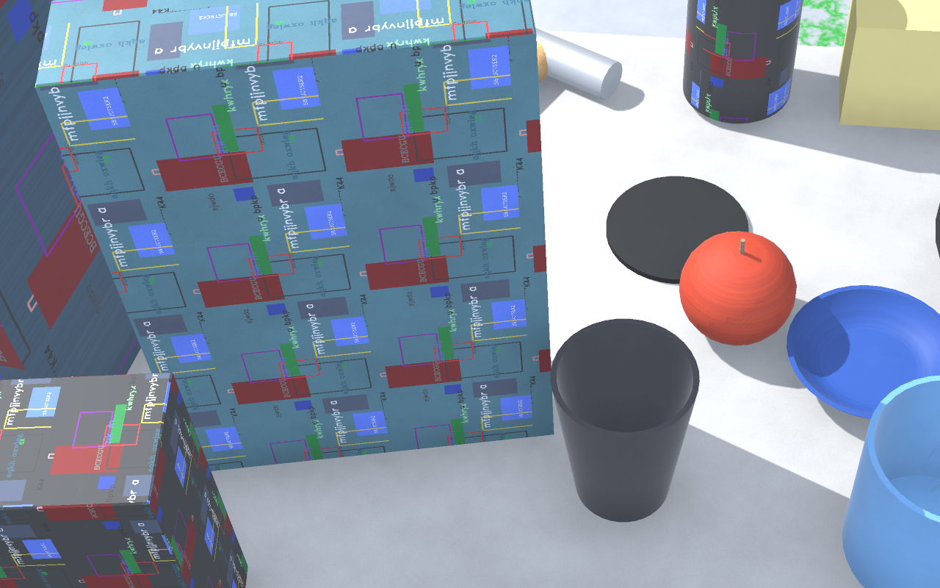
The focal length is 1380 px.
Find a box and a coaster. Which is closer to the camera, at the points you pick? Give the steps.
Box: pixel (317, 213), depth ≈ 61.6 cm
Coaster: pixel (669, 223), depth ≈ 85.2 cm
Comparison: 61.6 < 85.2
Closer: box
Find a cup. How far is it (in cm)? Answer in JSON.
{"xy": [623, 398], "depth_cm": 72.7}
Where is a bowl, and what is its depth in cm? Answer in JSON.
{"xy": [863, 345], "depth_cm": 78.1}
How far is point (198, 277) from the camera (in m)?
0.642
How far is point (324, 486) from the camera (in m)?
0.751
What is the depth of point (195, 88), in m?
0.557
